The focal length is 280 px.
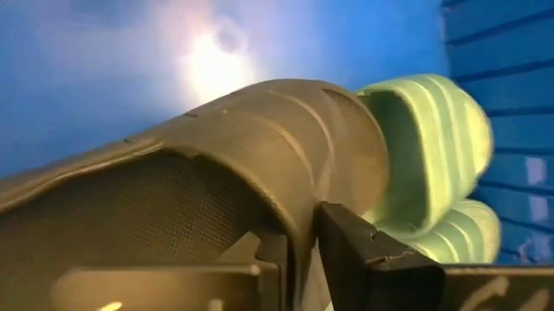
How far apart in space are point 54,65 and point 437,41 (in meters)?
0.278

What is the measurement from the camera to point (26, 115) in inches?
5.64

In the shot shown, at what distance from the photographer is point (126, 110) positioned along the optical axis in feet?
0.525

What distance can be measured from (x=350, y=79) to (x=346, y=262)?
0.558 ft

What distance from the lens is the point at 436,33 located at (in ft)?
0.790

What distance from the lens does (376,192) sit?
0.148 m

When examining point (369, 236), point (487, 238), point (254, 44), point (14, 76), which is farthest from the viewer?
point (487, 238)

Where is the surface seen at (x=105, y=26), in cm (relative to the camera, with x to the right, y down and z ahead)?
(-9.5, -7.2, 15.4)

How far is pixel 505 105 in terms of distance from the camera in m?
0.221

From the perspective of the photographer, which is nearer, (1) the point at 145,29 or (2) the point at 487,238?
(1) the point at 145,29

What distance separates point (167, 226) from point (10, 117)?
0.115 metres

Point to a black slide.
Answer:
[216,164]

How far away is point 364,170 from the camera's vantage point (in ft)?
0.455

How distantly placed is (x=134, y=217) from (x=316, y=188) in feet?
0.210

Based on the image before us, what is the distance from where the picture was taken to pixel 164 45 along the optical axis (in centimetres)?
16.5

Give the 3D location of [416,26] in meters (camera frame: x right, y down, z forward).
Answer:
(0.116, -0.109, 0.232)

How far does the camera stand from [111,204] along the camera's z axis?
3.80 inches

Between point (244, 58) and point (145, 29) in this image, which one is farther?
point (244, 58)
